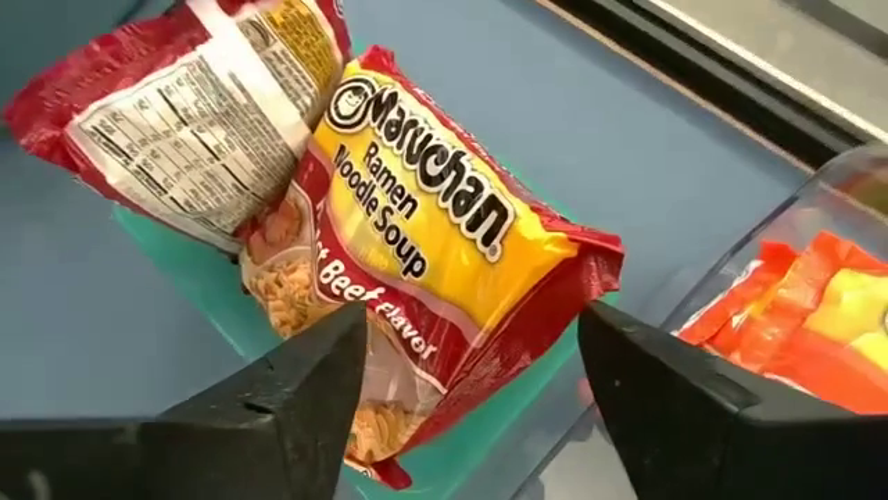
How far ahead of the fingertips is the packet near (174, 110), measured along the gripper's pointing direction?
4.8 centimeters
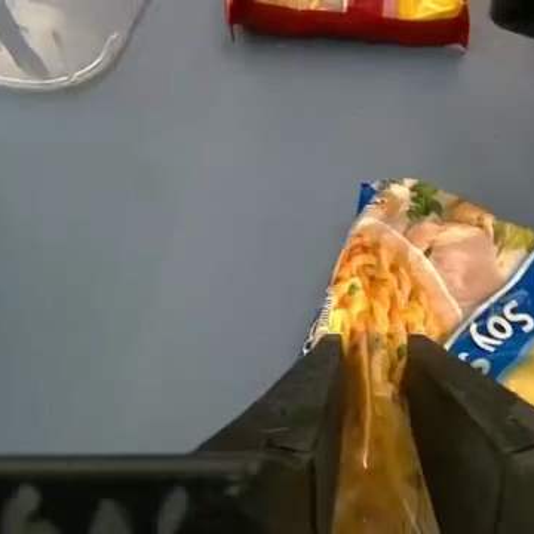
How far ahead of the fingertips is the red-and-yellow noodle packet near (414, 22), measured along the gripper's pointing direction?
13.0 centimeters
